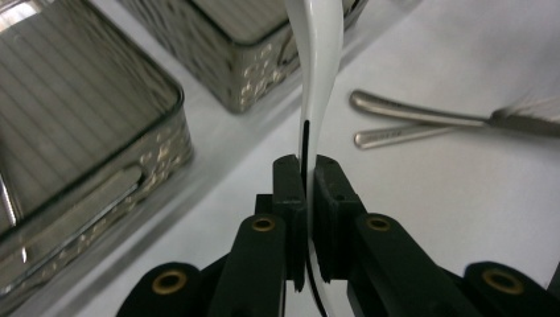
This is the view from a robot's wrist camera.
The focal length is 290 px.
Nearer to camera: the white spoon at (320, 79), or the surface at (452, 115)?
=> The white spoon at (320, 79)
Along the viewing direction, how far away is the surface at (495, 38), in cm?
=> 28.3 cm
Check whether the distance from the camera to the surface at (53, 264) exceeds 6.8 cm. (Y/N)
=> Y
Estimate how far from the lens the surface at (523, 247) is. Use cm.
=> 21.5 cm
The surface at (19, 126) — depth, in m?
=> 0.178 m
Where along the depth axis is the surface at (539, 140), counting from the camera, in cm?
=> 25.1 cm
